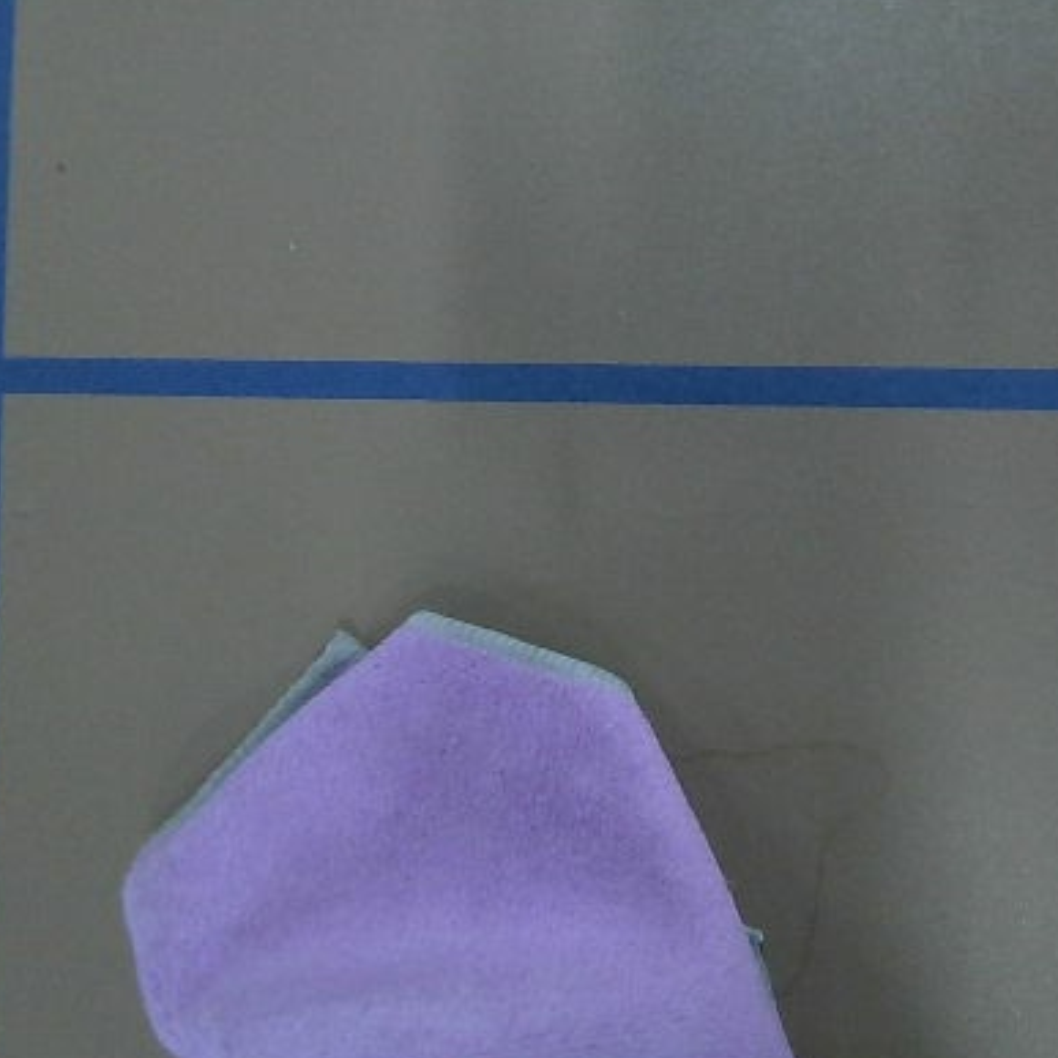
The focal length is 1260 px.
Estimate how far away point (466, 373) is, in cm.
33.3
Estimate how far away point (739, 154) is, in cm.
32.2
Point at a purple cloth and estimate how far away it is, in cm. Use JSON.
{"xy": [446, 922], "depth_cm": 29.9}
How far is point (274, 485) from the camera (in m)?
0.340
